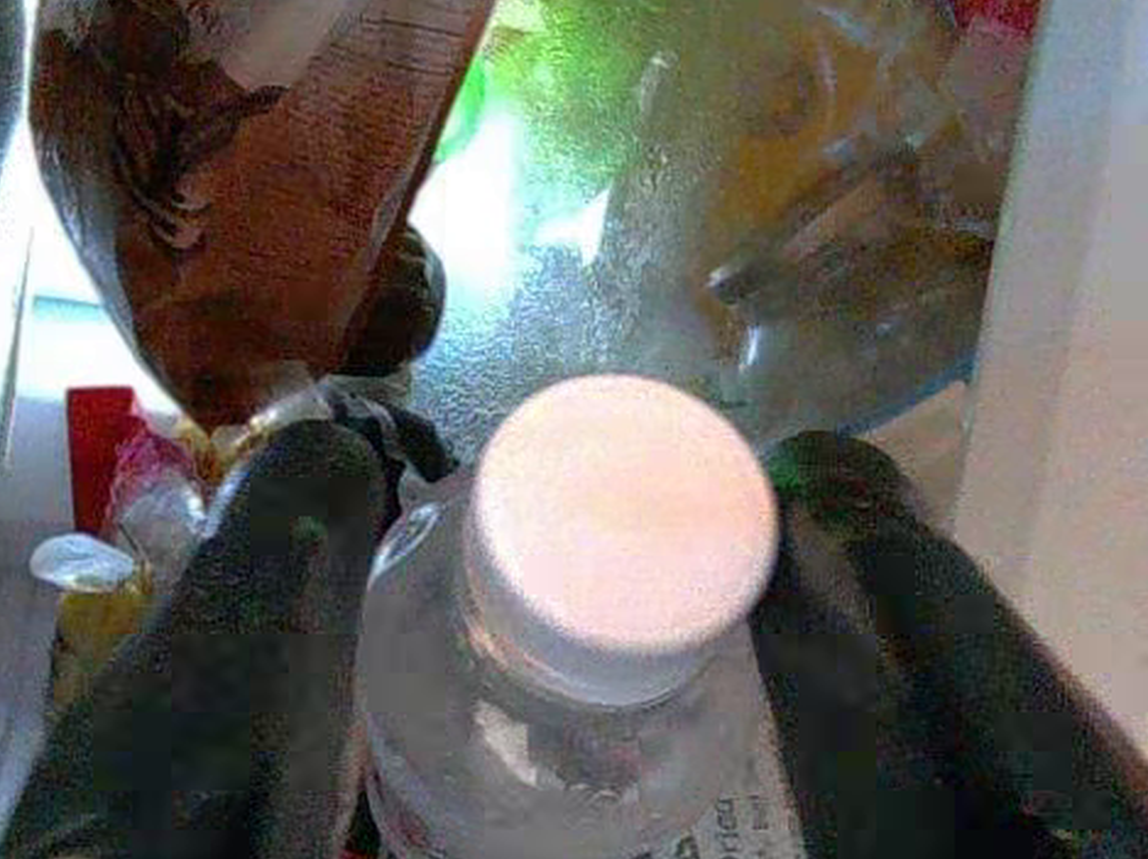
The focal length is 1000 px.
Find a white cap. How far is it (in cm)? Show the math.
Location: (622, 517)
Endpoints: (507, 659), (713, 412)
Apparent span = √((713 − 507)² + (659 − 412)²) = 322 px
Real span ≈ 3.0 cm
Distance = focal length × real span ÷ apparent span = 1000 × 3.0 ÷ 322 = 9.3 cm
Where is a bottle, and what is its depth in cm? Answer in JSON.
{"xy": [551, 639], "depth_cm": 8.6}
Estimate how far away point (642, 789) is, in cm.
11.5
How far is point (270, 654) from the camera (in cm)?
6.6
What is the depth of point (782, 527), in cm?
9.4
